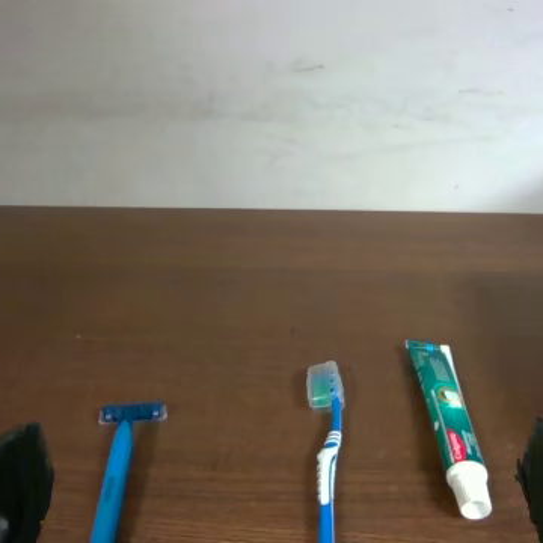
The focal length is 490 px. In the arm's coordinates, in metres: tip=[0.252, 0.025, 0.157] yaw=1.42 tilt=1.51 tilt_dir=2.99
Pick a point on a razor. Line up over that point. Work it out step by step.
Razor: at (121, 468)
Going straight down, the gripper lands: below the image
Offset right in the image ≈ -0.097 m
Offset up in the image ≈ 0.118 m
Image right, in the arm's axes = (cos(yaw), sin(yaw)) = (cos(1.42), sin(1.42)) = (0.150, 0.989)
Image up, in the arm's axes = (-sin(yaw), cos(yaw)) = (-0.989, 0.150)
Move = offset right × image right + offset up × image up = -0.097 × (0.150, 0.989) + 0.118 × (-0.989, 0.150) = (-0.131, -0.078) m
New position = tip + move = (0.252, 0.025) + (-0.131, -0.078) = (0.121, -0.053) m
Distance to move = √((-0.131)² + (-0.078)²) = 0.152 m
Lined up to begin with (within 0.02 m)? 0.152 ≥ 0.02, so no
